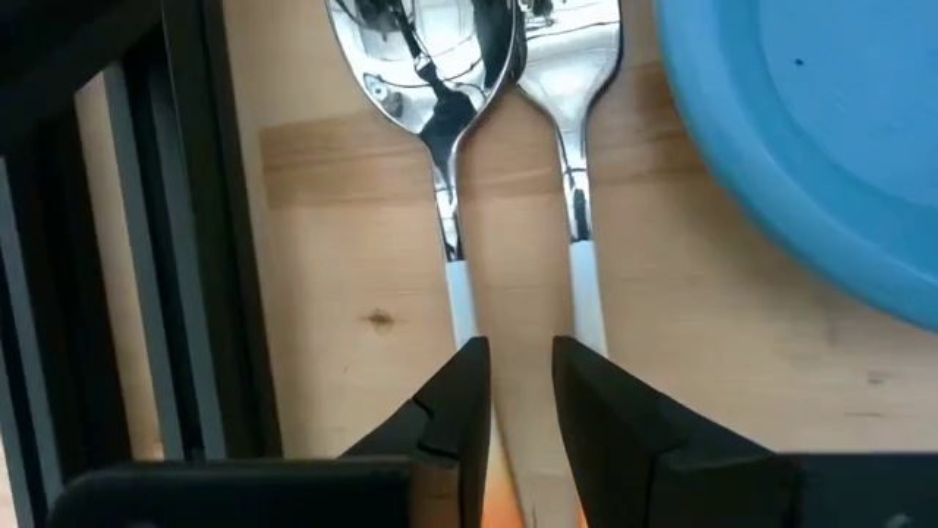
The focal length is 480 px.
Input: What's the distance between the gripper's fingertips and the spoon at (438, 101)? Measure in cm. Roughly is fine.
Output: 6 cm
